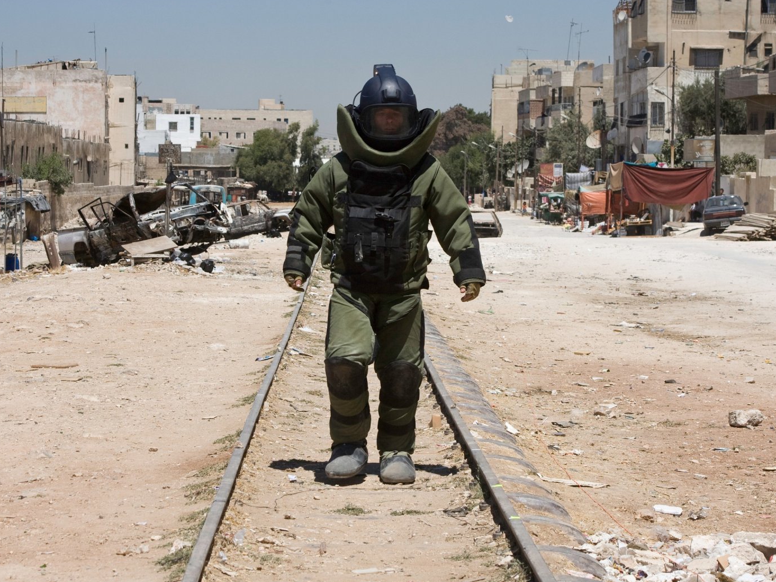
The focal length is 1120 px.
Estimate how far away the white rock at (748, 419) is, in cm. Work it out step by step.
Endpoints: (728, 418), (764, 418)
Actual size ≈ 29.1 cm
Apparent size = 764 − 728 = 36 px
Distance = focal length × actual size / apparent size = 1120 × 29.1 / 36 = 905.3 cm
